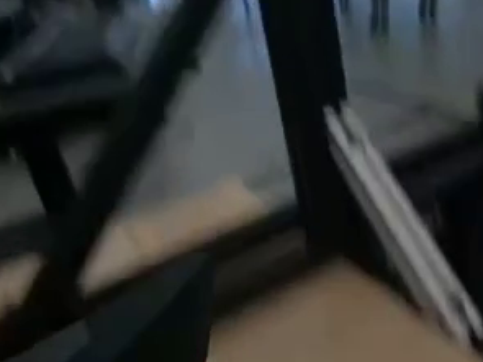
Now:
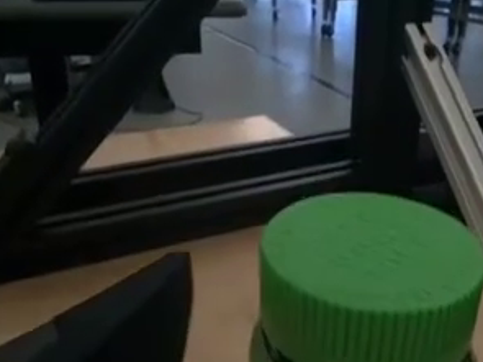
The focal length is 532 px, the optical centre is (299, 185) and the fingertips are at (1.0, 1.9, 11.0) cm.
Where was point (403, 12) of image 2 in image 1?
[320, 101]
